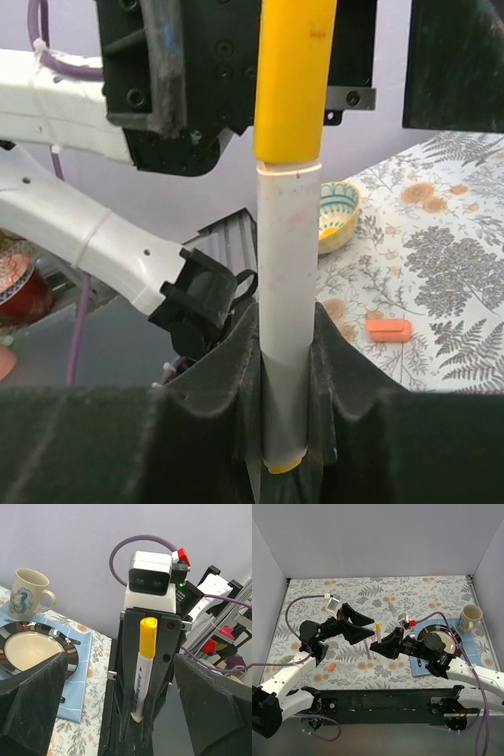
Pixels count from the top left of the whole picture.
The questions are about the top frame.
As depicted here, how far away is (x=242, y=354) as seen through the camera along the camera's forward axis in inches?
3.81

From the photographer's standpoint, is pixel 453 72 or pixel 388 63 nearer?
pixel 453 72

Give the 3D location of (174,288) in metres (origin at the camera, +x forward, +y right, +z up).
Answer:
(0.427, -0.073, -0.035)

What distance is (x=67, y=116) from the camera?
301 mm

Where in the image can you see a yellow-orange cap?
[294,72]

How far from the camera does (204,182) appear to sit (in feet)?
2.432

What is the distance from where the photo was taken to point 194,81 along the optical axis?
163mm

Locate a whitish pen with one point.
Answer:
(290, 319)

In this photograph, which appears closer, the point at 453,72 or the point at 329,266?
the point at 453,72

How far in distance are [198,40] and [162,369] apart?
1.634 feet

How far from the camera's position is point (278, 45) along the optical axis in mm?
71

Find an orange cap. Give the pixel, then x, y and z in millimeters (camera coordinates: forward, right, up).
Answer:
(390,329), at (435, 140, -78)

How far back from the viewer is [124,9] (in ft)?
0.479

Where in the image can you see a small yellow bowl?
[339,210]

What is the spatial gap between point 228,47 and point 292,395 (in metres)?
0.122

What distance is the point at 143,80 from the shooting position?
154 mm

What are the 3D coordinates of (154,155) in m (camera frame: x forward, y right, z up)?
(0.296, -0.063, 0.063)

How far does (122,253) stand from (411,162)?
0.451m

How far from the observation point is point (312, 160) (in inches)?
3.24

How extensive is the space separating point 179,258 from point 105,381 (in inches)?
11.07

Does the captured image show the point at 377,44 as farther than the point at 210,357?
Yes
